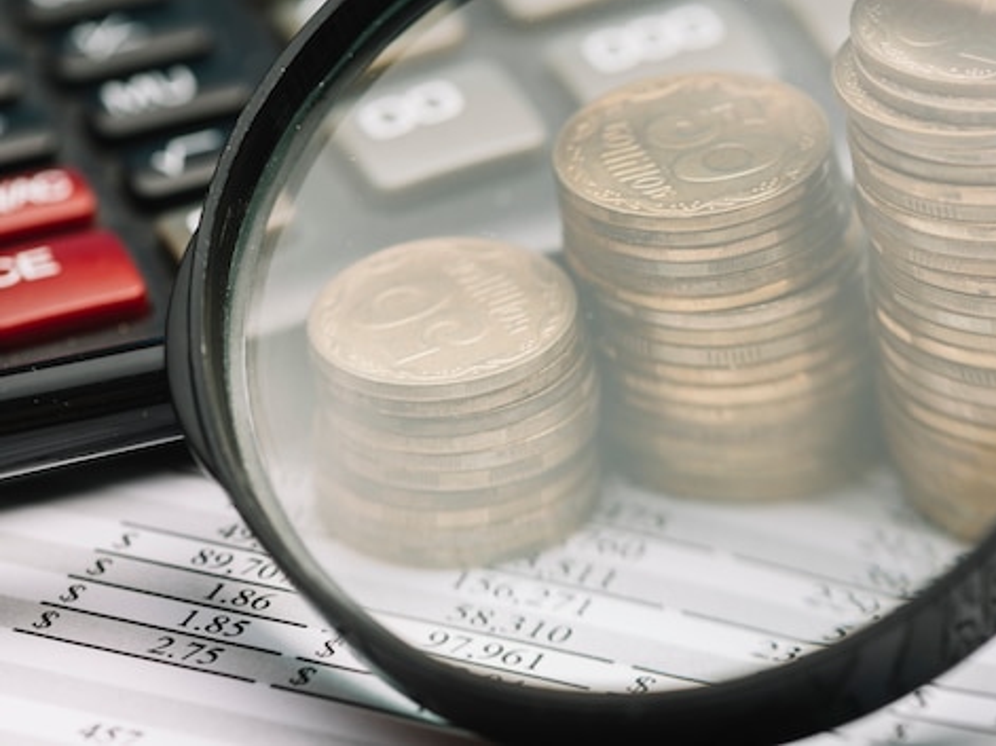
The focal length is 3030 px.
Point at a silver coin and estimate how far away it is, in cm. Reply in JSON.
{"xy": [690, 151], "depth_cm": 24.0}
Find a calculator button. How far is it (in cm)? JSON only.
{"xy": [660, 45], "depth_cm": 25.8}
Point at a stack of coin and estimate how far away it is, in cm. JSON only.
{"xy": [978, 229], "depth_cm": 22.6}
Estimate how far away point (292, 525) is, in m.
0.23
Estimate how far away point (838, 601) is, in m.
0.22
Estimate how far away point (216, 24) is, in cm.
28.8
